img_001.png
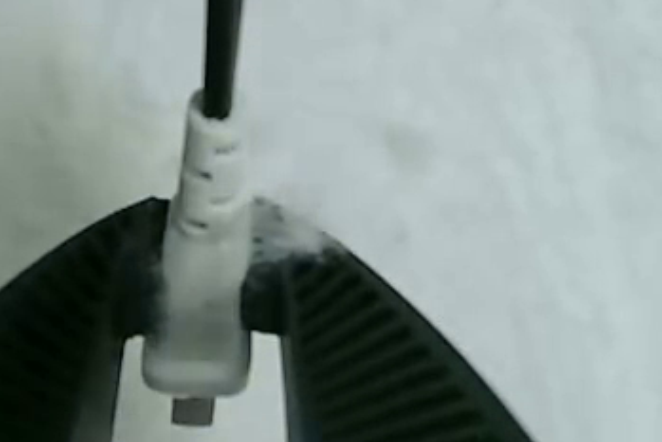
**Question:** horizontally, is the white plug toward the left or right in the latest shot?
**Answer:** left

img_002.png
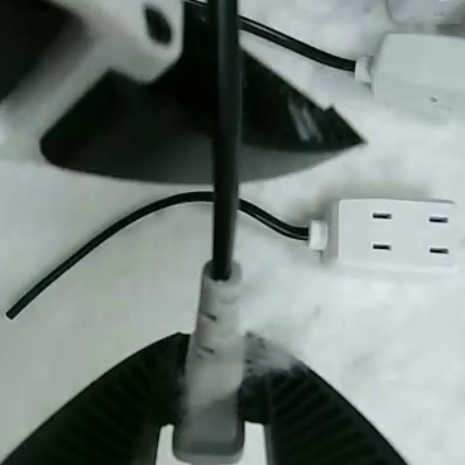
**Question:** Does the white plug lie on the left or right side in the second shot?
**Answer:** right

